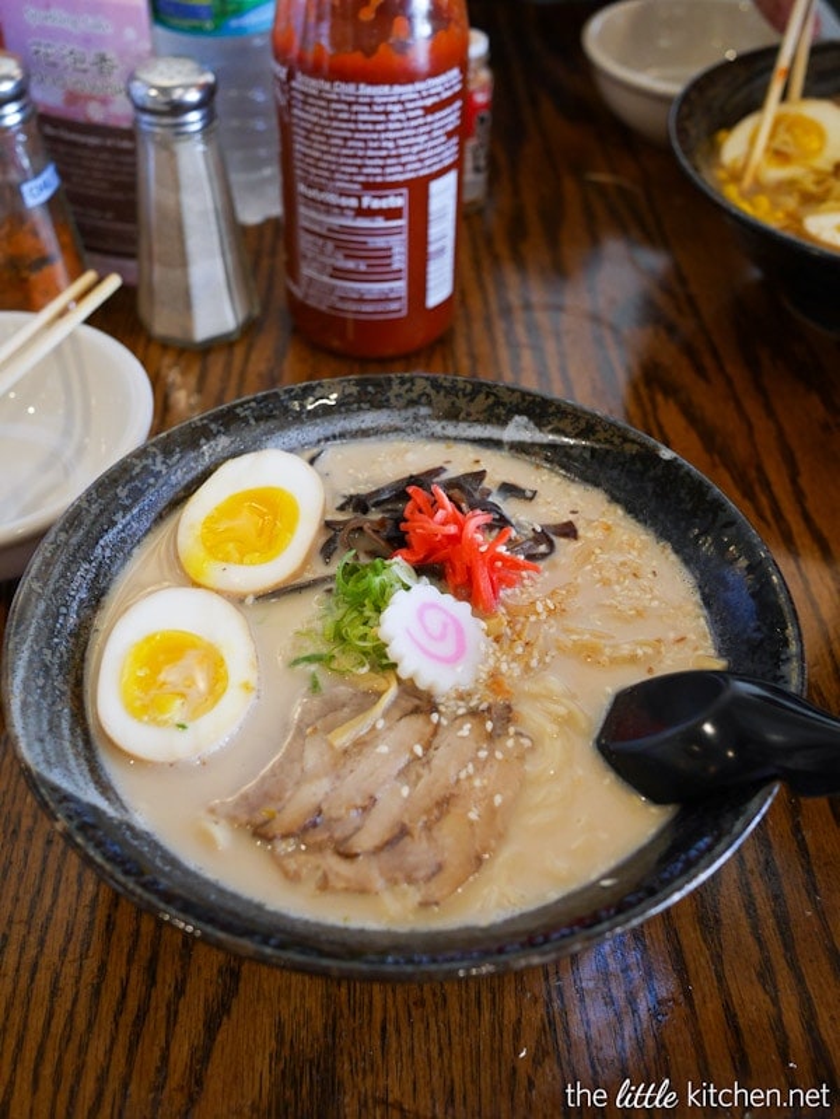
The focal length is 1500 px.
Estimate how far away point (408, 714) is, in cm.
42.5
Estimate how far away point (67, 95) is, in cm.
57.9
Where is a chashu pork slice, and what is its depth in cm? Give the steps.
Position in the image: (387, 794)
Edges: (219, 814), (521, 777)
Span in the image = √((521 - 219)² + (814 - 777)²) = 304 px
True span ≈ 8.3 cm
Distance from the camera = focal length × true span / span in the image = 1500 × 8.3 / 304 = 41.0 cm
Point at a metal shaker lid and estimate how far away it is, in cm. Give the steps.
Position in the image: (172, 93)
Edges: (128, 83), (213, 102)
Span in the image = √((213 - 128)² + (102 - 83)²) = 87 px
True span ≈ 3.1 cm
Distance from the camera = focal length × true span / span in the image = 1500 × 3.1 / 87 = 53.4 cm
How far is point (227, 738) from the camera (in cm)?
42.4
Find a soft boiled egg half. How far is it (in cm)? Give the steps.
Position in the image: (175, 675)
Edges: (137, 756), (214, 594)
Span in the image = √((214 - 137)² + (756 - 594)²) = 179 px
True span ≈ 5.2 cm
Distance from the camera = focal length × true span / span in the image = 1500 × 5.2 / 179 = 43.6 cm
